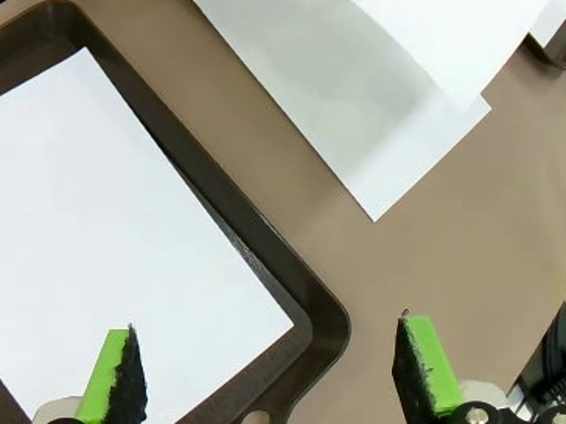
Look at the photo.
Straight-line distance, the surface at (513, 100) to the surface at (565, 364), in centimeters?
My estimate is 37.7 cm.
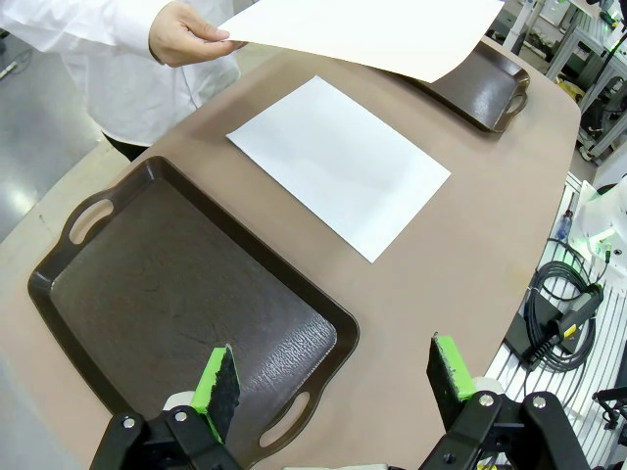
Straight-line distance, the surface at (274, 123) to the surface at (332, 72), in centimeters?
My estimate is 17.0 cm.
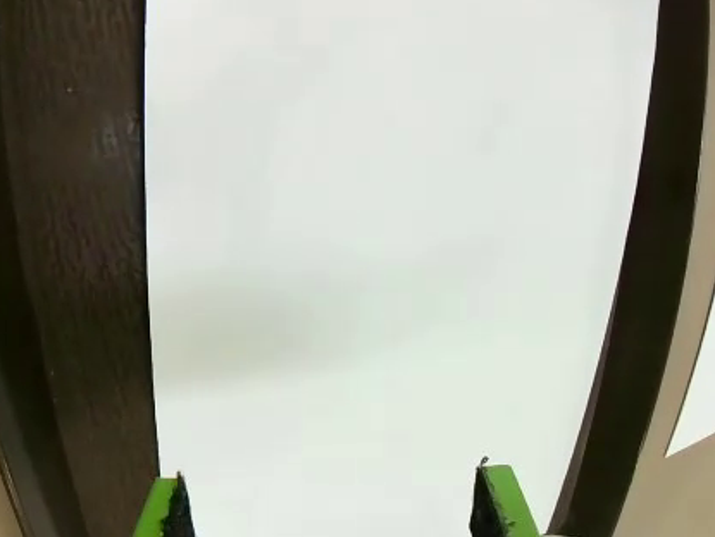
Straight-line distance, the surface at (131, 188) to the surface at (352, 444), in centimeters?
My estimate is 13.0 cm.
